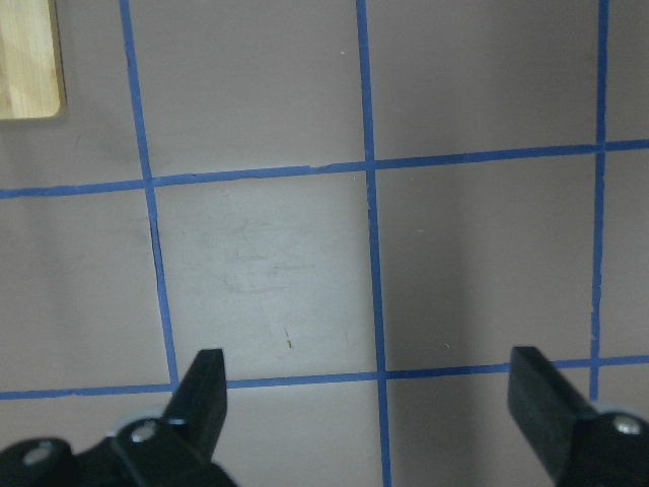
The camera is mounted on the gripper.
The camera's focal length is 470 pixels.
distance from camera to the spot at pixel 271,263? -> approx. 52.7cm
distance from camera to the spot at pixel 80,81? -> approx. 49.8cm
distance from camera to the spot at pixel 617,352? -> approx. 53.5cm
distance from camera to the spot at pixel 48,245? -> approx. 52.9cm
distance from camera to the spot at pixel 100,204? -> approx. 52.0cm
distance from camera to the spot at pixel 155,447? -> approx. 9.4cm
